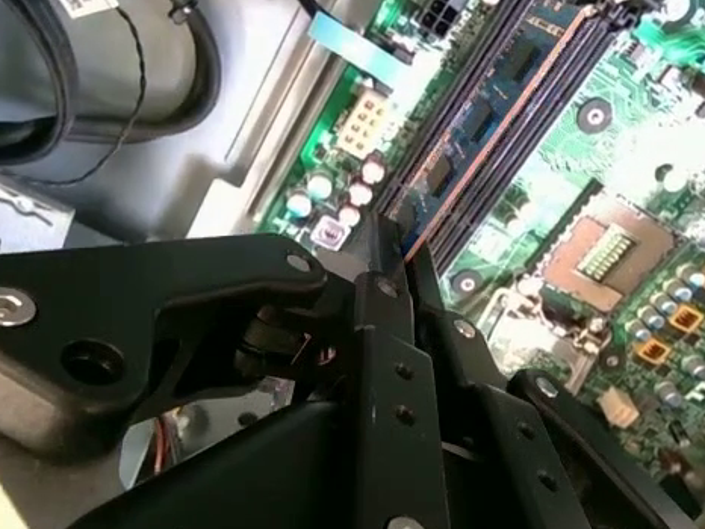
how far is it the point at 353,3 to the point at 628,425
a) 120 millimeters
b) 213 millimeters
b) 213 millimeters
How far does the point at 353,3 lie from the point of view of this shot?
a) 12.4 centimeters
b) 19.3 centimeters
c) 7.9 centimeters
b) 19.3 centimeters
